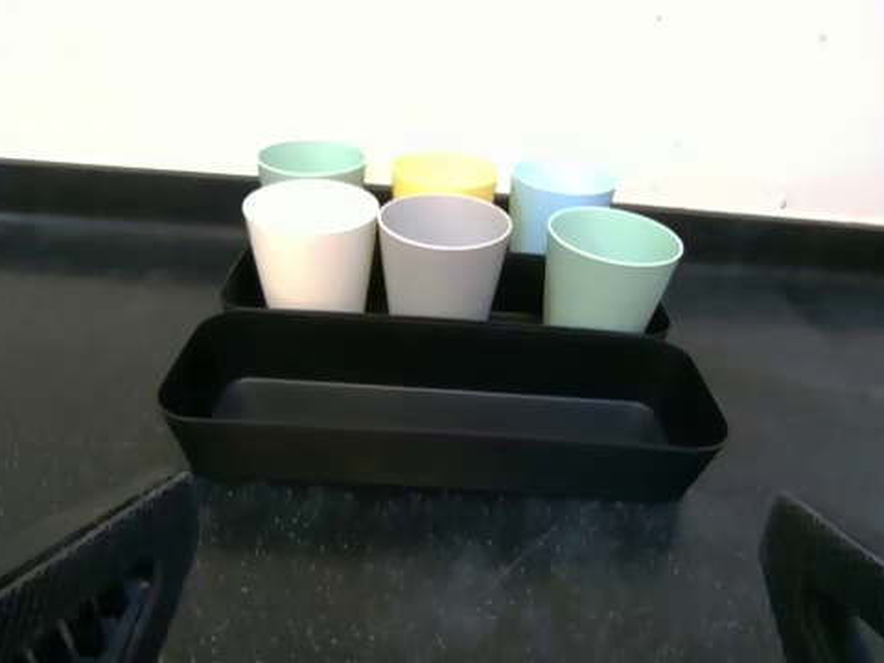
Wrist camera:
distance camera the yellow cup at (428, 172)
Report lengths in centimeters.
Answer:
44.2
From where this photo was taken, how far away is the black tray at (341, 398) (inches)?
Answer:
13.8
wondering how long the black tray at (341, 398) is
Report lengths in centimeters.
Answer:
27.7
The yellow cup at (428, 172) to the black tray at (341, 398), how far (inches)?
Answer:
7.4
